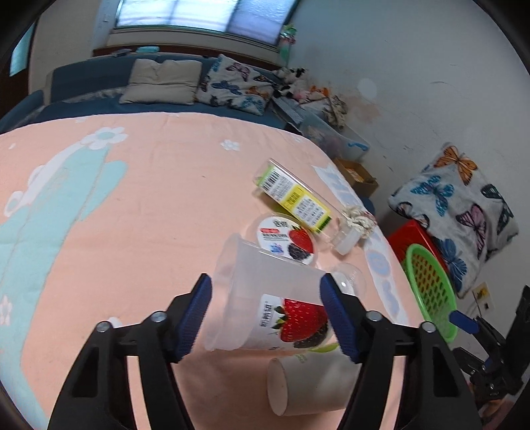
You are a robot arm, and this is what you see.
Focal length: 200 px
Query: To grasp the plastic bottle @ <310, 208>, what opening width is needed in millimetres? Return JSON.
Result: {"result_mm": 42}
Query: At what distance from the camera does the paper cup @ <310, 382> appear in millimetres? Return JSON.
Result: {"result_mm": 110}
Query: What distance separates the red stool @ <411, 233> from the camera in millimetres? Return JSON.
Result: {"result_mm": 660}
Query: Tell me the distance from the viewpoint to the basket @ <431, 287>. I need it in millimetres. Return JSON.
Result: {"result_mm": 430}
